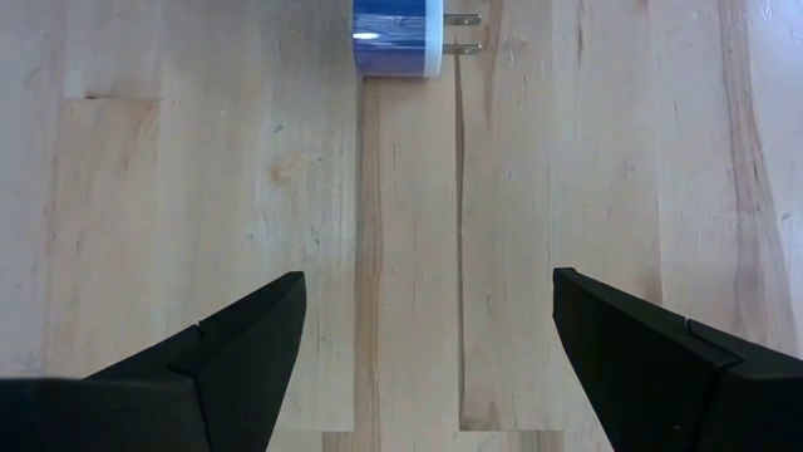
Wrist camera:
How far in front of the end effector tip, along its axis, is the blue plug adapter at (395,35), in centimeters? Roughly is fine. 7 centimeters
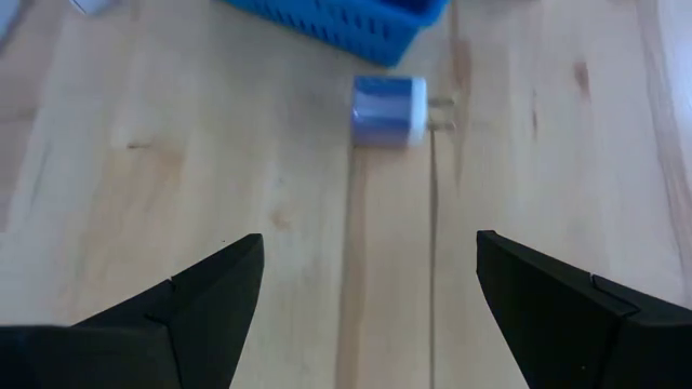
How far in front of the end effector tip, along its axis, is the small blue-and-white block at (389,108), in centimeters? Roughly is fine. 7 centimeters
